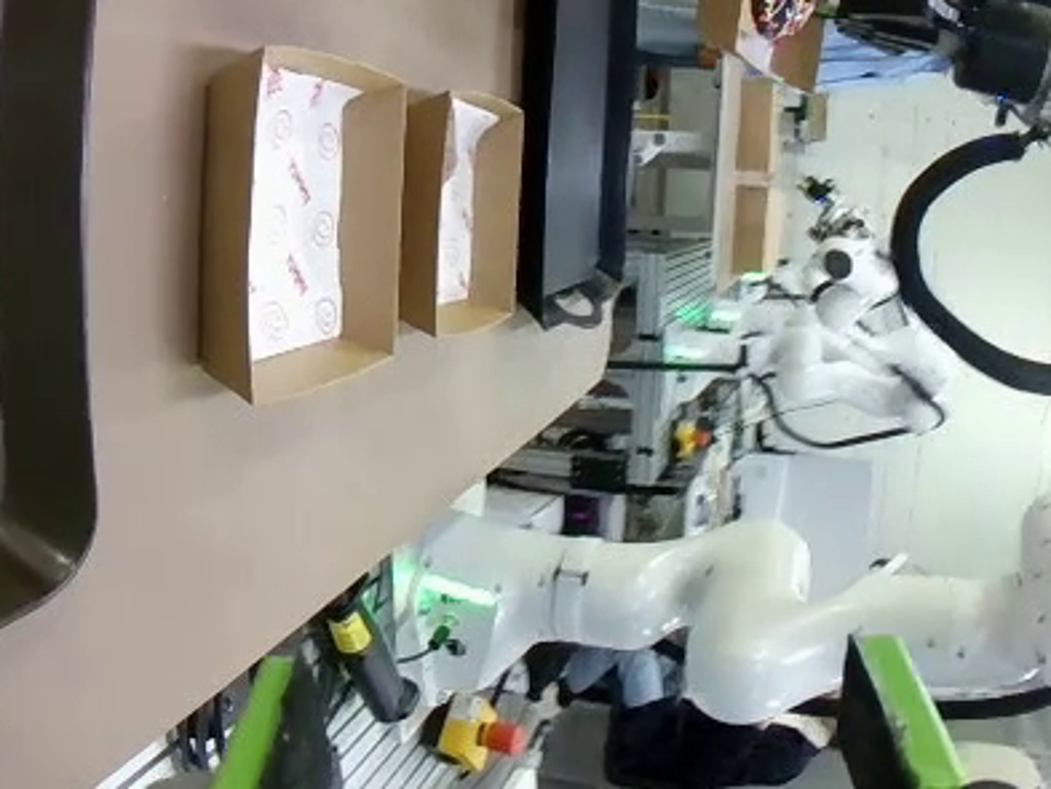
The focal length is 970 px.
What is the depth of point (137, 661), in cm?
34.0
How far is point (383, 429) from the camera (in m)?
0.547
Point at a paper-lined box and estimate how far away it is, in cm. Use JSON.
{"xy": [306, 127], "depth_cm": 43.8}
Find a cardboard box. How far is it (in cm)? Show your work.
Pixel: (373, 121)
Edge pixels: (294, 393), (308, 51)
Size in the image = sqrt((308 - 294)^2 + (393 - 51)^2) = 342 px
True size: about 15.5 cm
Depth = focal length * true size / size in the image = 970 * 15.5 / 342 = 44.0 cm
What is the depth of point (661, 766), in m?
3.117
